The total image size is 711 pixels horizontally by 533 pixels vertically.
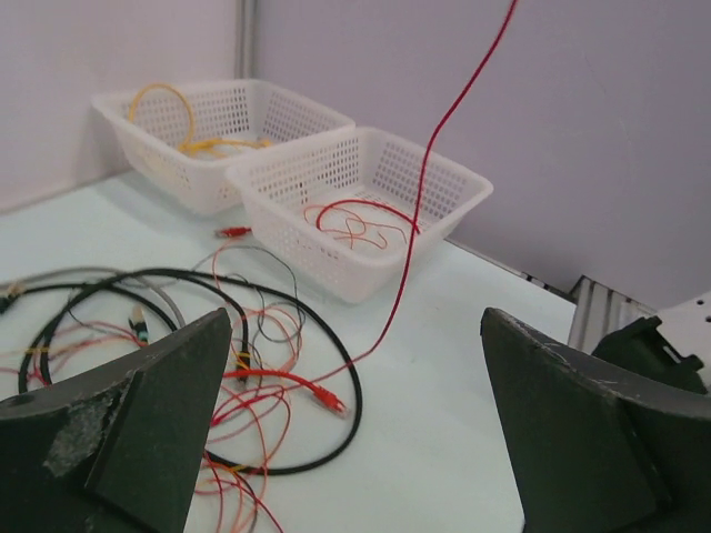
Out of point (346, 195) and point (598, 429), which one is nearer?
point (598, 429)

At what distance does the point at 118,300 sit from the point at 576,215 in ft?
2.15

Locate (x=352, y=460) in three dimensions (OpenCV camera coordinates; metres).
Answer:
(-0.006, 0.179, 0.405)

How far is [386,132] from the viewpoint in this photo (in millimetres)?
763

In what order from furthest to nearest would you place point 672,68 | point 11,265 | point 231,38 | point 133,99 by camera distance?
point 231,38, point 133,99, point 672,68, point 11,265

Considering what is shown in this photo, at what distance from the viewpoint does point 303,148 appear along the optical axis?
656mm

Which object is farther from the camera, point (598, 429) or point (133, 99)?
point (133, 99)

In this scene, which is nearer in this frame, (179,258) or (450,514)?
(450,514)

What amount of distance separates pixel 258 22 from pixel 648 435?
90.6 cm

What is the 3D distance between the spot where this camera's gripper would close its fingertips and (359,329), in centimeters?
38.8

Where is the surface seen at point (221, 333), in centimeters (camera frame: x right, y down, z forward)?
(-4.5, 2.1, 14.2)

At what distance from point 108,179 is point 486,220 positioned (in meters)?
0.63

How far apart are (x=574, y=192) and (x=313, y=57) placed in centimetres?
50.3

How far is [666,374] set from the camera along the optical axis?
36.8 cm

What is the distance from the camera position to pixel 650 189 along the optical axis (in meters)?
0.61

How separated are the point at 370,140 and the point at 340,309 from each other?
0.36m

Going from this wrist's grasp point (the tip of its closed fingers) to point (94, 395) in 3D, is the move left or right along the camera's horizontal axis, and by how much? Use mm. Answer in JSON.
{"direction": "left", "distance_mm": 46}

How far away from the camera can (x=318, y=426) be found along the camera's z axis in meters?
0.42

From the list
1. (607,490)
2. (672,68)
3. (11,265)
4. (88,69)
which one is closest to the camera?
(607,490)

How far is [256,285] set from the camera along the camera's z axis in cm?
54.4

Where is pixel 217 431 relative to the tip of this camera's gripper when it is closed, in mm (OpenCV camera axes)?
(-130, 132, 250)

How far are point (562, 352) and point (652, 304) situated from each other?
722 millimetres

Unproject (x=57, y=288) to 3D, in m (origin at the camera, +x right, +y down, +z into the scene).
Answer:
(-0.339, 0.021, 0.482)

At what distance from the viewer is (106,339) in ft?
1.46

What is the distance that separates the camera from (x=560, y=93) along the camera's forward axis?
2.001ft

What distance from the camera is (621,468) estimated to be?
7.1 centimetres

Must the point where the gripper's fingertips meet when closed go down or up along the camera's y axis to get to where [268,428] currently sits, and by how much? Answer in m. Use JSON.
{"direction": "down", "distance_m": 0.133}
